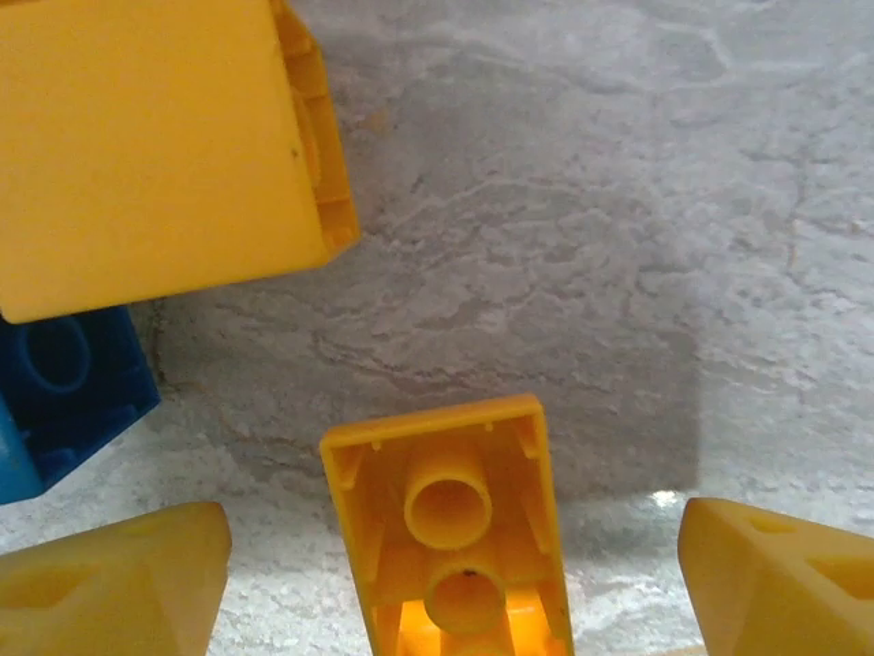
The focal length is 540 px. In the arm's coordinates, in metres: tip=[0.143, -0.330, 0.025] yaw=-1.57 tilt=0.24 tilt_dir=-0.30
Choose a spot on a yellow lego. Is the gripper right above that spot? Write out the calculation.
Yellow lego: at (444, 500)
Where the gripper would land: (451, 530)
Gap right in the image ≈ -0.002 m
Gap up in the image ≈ 0.010 m
Image right, in the arm's axes = (cos(yaw), sin(yaw)) = (cos(-1.57), sin(-1.57)) = (0.001, -1.000)
Image up, in the arm's axes = (-sin(yaw), cos(yaw)) = (1.000, 0.001)
Move = gap right × image right + gap up × image up = -0.002 × (0.001, -1.000) + 0.010 × (1.000, 0.001) = (0.010, 0.002) m
New position = tip + move = (0.143, -0.330) + (0.010, 0.002) = (0.153, -0.328) m
Length of the move = √(0.010² + 0.002²) = 0.010 m
Lined up (within 0.02 m)? 0.010 < 0.02, so yes
